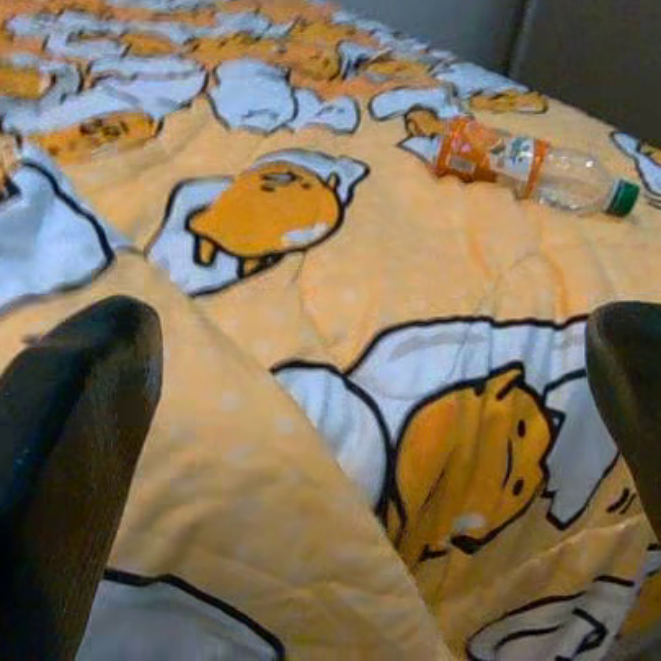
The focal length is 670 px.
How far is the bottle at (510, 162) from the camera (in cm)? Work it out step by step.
Actual size ≈ 18.1 cm
Edge pixels: (439, 142), (637, 198)
Apparent size = √((637 - 439)² + (198 - 142)²) = 206 px
Depth = focal length × actual size / apparent size = 670 × 18.1 / 206 = 58.9 cm
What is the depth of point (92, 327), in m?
0.087
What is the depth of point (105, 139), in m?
0.609
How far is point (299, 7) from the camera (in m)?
1.304
